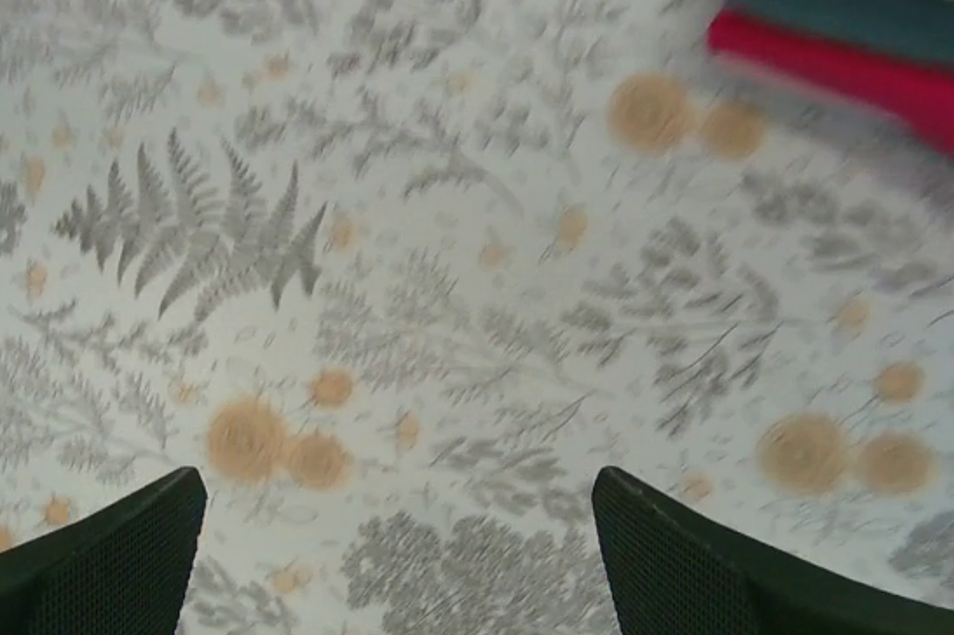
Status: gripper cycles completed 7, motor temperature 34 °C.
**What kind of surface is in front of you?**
It's a pale surface with a printed pattern of grey leaves and orange-tan round shapes.

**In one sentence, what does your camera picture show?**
It shows a pale, botanical-patterned surface between my two dark gripper fingers, with a red and teal item partly in view at a corner.

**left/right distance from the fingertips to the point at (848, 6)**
16.4 centimeters to the right to line up with the point at (848, 6).

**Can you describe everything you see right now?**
I'm looking at a pale surface printed with grey ferns and leafy sprigs, along with orange-tan round shapes. Part of something red and teal shows in the top right corner. Two dark, textured gripper fingers reach in from the bottom left and bottom right.

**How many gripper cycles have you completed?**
I have completed 7 gripper cycles.

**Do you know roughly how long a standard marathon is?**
About 42.2 kilometres.

